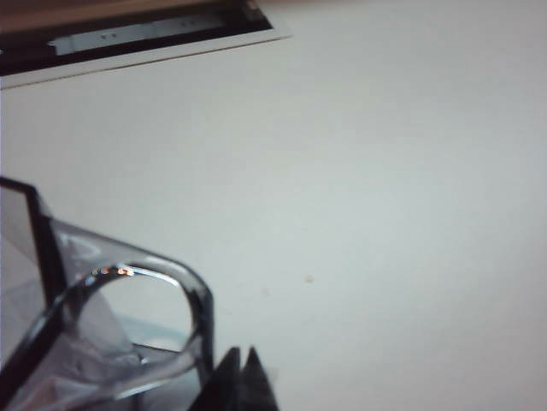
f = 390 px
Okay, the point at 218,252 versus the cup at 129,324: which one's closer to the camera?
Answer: the cup at 129,324
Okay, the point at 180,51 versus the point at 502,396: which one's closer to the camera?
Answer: the point at 502,396
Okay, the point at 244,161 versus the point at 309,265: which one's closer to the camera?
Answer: the point at 309,265
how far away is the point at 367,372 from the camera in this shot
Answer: approx. 6 in
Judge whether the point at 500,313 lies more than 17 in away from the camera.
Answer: no
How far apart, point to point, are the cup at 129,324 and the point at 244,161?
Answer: approx. 4 in
